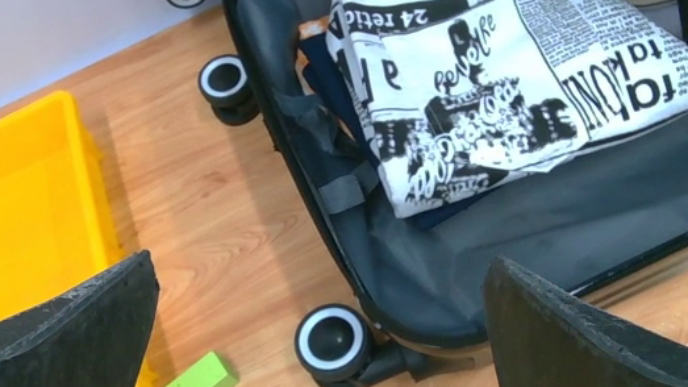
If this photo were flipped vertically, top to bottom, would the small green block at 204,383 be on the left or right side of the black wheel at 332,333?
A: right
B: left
B
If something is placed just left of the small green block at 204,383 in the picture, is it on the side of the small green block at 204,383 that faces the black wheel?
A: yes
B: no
B
